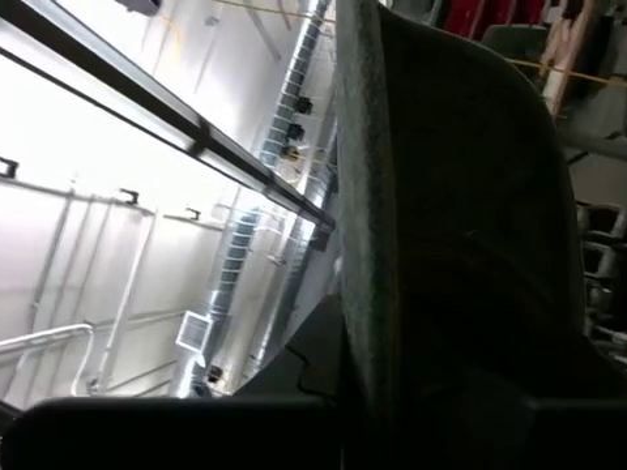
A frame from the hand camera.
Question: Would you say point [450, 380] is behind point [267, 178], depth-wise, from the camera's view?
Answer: no

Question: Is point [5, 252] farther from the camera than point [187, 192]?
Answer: no

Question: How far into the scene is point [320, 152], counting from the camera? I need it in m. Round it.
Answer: approx. 5.1 metres

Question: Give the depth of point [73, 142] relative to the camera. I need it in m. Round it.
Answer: approx. 2.4 metres

